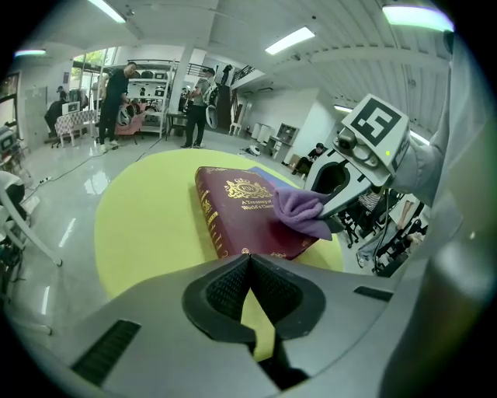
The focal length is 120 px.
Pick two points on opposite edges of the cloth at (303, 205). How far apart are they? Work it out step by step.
Physical span ≈ 6.3 cm
Endpoints: (299, 232), (306, 190)
Span in the image = √((306 − 299)² + (232 − 190)²) = 43 px
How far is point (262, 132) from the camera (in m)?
4.824
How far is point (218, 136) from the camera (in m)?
4.335
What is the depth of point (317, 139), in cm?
399.2
